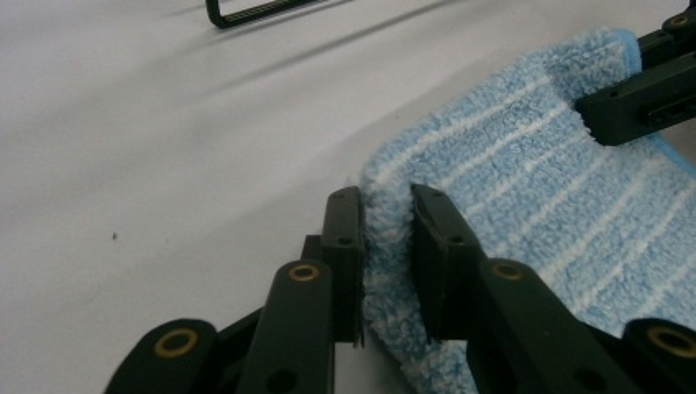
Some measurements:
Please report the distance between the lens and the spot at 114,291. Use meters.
0.093 m
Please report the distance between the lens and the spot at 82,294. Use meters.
0.091 m
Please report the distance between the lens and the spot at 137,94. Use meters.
0.118 m
